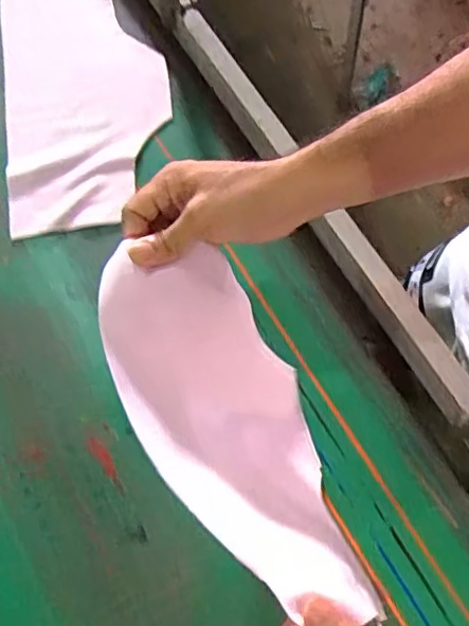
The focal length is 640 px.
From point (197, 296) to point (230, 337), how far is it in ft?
0.153

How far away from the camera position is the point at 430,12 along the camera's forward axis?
6.159 ft

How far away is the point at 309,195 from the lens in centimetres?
45.1

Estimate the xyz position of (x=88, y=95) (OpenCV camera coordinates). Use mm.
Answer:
(-149, -223, 664)

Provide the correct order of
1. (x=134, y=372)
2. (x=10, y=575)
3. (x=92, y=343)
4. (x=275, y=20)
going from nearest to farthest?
(x=134, y=372), (x=10, y=575), (x=92, y=343), (x=275, y=20)

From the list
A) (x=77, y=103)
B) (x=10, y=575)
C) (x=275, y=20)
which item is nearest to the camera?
(x=10, y=575)

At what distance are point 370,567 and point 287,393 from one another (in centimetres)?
15.2

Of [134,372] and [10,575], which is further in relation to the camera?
[10,575]

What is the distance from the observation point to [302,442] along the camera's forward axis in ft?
1.735

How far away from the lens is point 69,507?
0.529m

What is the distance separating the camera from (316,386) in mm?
561

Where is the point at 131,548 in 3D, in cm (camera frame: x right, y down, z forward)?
(-8.2, 19.0, 51.9)

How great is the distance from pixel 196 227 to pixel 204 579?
0.280m

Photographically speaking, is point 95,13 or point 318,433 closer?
point 318,433

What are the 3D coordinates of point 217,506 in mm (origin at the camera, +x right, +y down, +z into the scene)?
(-10, 124, 408)

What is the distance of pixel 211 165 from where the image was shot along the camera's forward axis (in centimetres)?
45.6

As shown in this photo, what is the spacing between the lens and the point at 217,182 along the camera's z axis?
0.442 metres

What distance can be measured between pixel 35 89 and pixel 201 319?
1.135 feet

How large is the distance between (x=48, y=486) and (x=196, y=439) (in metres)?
0.156

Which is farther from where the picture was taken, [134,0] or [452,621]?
[134,0]

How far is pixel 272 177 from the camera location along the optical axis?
443 mm

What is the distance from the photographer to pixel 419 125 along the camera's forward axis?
0.427m

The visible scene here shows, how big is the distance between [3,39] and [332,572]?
0.630 meters
